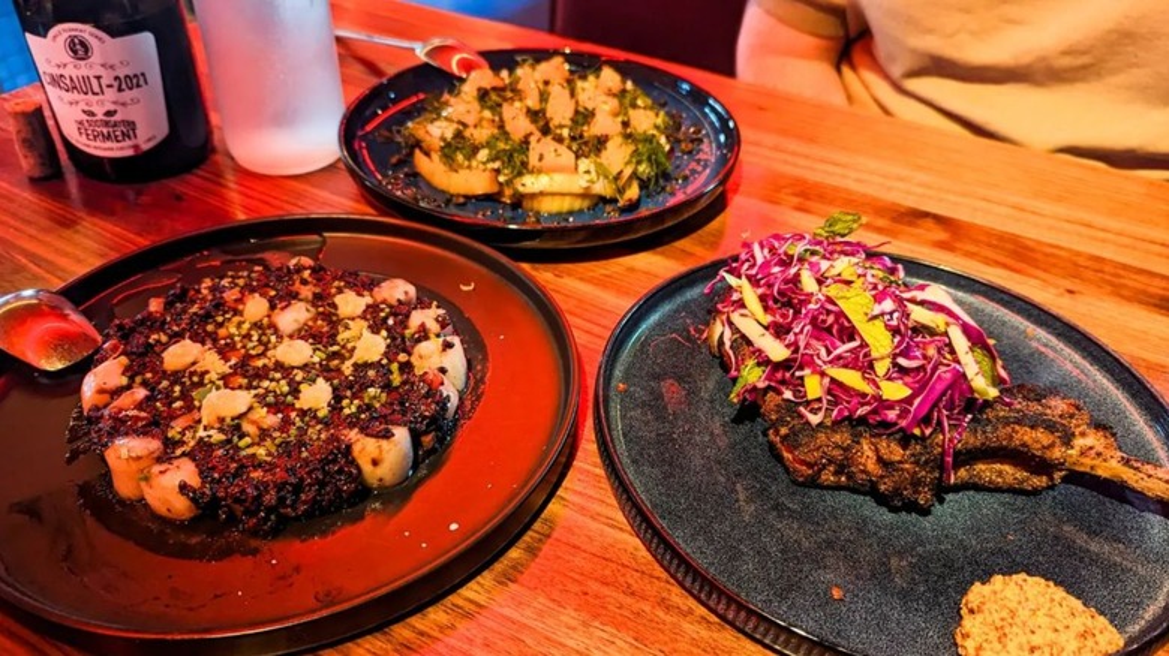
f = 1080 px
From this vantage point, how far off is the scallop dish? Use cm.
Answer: 36.5 cm.
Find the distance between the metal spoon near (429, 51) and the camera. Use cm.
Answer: 59.1 cm.
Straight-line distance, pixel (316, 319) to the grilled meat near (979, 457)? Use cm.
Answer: 24.1 cm.
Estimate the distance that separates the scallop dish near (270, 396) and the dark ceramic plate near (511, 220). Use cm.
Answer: 14.9 cm.
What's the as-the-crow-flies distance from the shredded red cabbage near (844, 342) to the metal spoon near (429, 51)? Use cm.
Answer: 30.3 cm.
